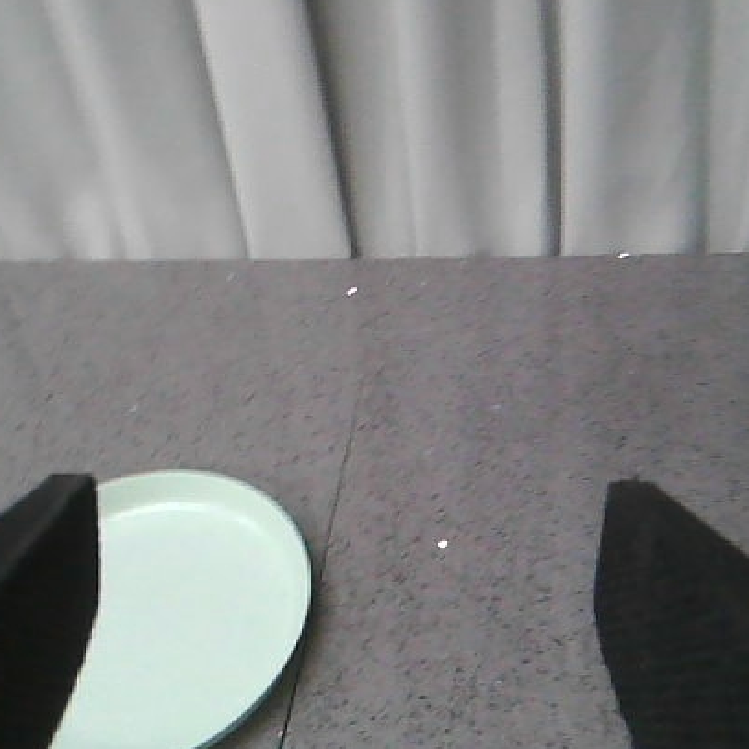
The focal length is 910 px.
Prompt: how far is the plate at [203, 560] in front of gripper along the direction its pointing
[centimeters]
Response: 32.8 centimeters

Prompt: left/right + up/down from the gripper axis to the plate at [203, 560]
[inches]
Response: 3.1 inches left, then 9.6 inches down

